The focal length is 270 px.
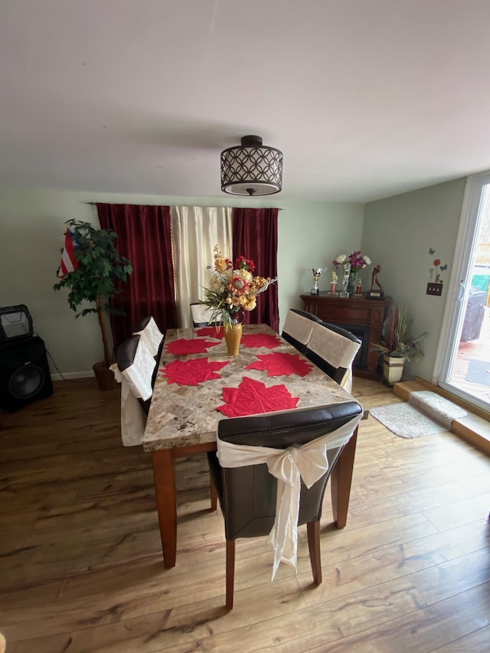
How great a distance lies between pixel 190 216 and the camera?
10.7ft

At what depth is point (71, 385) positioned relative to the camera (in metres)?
3.28

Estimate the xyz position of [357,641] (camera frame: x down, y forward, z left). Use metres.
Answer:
(1.27, 1.09, -0.46)

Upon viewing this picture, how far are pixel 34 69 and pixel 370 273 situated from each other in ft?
12.3

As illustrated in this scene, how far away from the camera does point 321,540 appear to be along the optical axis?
1.50 metres

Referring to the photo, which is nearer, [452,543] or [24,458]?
[452,543]

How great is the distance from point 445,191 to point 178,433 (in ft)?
10.8

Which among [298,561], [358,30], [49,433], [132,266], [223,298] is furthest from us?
[132,266]

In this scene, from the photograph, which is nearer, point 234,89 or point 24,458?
point 234,89

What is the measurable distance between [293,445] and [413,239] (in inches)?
122

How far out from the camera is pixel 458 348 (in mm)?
2762

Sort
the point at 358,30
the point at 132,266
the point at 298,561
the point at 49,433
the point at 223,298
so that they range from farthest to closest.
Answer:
the point at 132,266 → the point at 49,433 → the point at 223,298 → the point at 298,561 → the point at 358,30

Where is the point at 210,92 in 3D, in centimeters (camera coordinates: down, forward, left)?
(-100, 116, 15)

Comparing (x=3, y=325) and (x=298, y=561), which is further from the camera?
(x=3, y=325)

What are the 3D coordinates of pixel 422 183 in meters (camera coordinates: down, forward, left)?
(-1.45, 2.73, -1.79)

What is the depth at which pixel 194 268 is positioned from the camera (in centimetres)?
340

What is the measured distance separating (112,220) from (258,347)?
2.29 m

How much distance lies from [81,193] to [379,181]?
10.3 ft

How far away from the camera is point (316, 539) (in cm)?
124

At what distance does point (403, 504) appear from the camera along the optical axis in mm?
1703

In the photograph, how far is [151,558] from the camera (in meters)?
1.41

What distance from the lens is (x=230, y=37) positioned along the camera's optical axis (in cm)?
87

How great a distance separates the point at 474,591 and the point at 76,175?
149 inches
